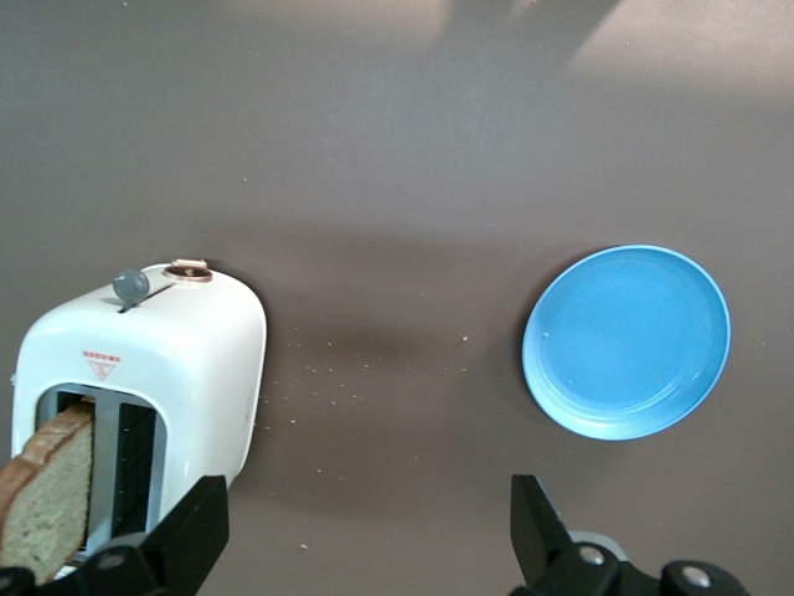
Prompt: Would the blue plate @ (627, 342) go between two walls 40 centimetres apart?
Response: Yes.

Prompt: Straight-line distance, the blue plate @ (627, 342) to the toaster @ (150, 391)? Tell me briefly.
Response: My estimate is 42 centimetres.

